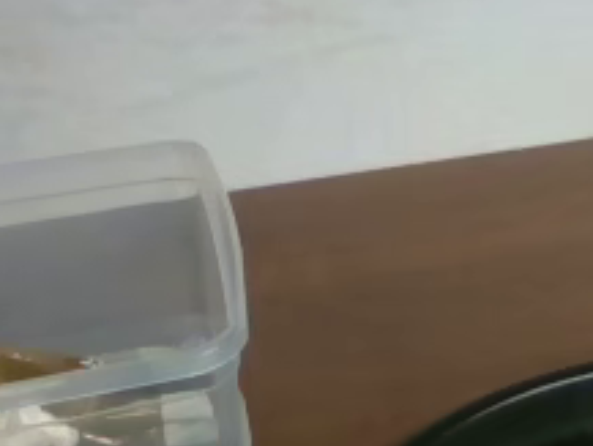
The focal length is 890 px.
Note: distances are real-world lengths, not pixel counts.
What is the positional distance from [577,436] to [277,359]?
5.96 inches

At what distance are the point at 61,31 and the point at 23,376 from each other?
0.869 ft

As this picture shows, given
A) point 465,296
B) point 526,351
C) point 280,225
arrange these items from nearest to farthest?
point 526,351, point 465,296, point 280,225

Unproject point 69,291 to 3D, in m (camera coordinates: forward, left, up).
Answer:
(0.448, 0.112, -0.035)

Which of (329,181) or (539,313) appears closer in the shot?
(539,313)

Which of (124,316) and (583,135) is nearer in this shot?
(124,316)

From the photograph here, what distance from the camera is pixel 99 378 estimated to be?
10.17 inches

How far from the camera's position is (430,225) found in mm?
553

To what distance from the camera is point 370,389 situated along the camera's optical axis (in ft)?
1.341

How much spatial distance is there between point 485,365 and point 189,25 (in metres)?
0.298

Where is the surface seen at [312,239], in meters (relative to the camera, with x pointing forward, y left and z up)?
(0.552, -0.011, -0.011)

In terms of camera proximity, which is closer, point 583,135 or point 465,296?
point 465,296

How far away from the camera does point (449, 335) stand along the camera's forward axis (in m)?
0.443

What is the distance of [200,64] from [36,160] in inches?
4.93

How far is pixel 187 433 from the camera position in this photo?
276mm

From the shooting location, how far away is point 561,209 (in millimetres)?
560

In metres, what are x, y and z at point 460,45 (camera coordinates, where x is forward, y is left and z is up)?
(0.615, -0.113, 0.121)

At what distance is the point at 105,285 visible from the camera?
1.473ft

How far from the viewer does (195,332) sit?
1.479 feet

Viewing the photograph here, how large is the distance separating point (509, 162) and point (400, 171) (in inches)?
3.07

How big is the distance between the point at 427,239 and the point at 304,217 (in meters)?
0.087

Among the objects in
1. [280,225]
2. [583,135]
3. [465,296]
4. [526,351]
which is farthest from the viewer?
[583,135]

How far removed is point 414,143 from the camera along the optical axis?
2.096ft
